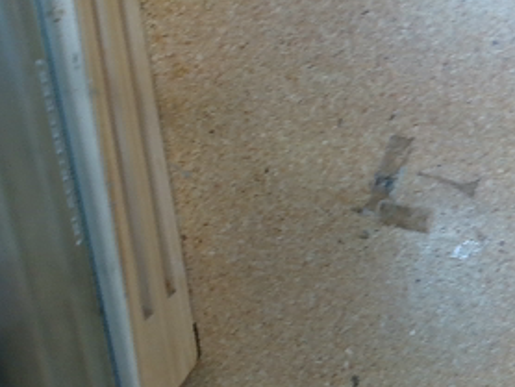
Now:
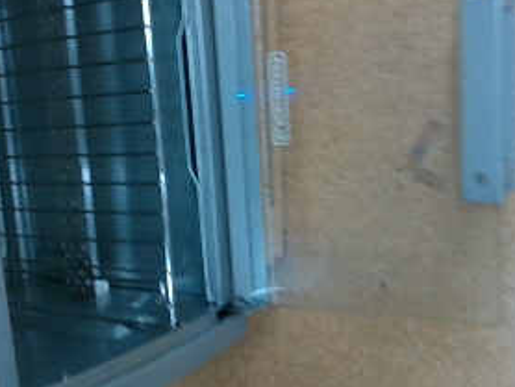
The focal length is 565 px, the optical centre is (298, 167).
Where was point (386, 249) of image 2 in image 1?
[353, 327]
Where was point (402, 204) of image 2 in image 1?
[370, 260]
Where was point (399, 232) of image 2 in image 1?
[369, 300]
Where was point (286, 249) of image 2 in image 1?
[201, 350]
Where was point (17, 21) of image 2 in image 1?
out of view
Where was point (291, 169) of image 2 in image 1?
[195, 231]
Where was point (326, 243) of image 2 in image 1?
[263, 332]
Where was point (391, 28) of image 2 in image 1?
[322, 7]
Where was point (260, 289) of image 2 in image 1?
out of view
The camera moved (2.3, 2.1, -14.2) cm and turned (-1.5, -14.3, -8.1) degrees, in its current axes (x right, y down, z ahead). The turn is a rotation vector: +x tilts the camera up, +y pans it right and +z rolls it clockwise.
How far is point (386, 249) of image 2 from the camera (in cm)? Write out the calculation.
Match in image 1: (353, 327)
Lens distortion: small
Corrected for the turn = (353, 327) rotated by (1.5, 14.3, 8.1) degrees = (477, 336)
Parallax in x = 477 − 386 = 91 px
Pixels from centre = 477 − 298 = 179 px
Depth = (focal length × move right − pixels from centre × move ahead) / parallax = (565 × 2.3 − 179 × (-14.2)) / 91 = (1299.5 − (-2541.8)) / 91 = 3841.3 / 91 = 42.2 cm
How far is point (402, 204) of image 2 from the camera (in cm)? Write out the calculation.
Match in image 1: (370, 260)
Lens distortion: small
Corrected for the turn = (370, 260) rotated by (1.5, 14.3, 8.1) degrees = (506, 270)
Parallax in x = 506 − 402 = 104 px
Pixels from centre = 506 − 298 = 208 px
Depth = (focal length × move right − pixels from centre × move ahead) / parallax = (565 × 2.3 − 208 × (-14.2)) / 104 = (1299.5 − (-2953.6)) / 104 = 4253.1 / 104 = 40.9 cm
